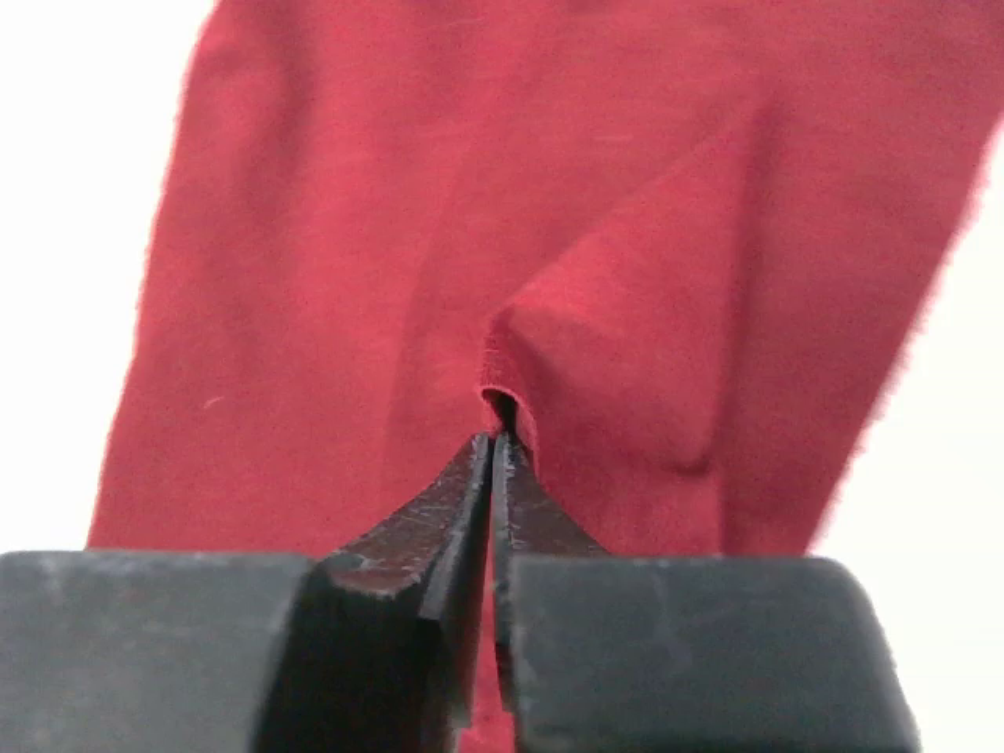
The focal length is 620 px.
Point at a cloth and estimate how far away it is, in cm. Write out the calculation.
Position in the image: (661, 223)
Endpoints: (146, 277), (931, 277)
Size in pixels = 931 - 146 = 785 px
True size ≈ 25.3 cm
Depth = focal length * true size / size in pixels = 620 * 25.3 / 785 = 20.0 cm
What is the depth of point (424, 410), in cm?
20.5
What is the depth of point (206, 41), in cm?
19.7
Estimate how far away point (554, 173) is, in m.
0.190
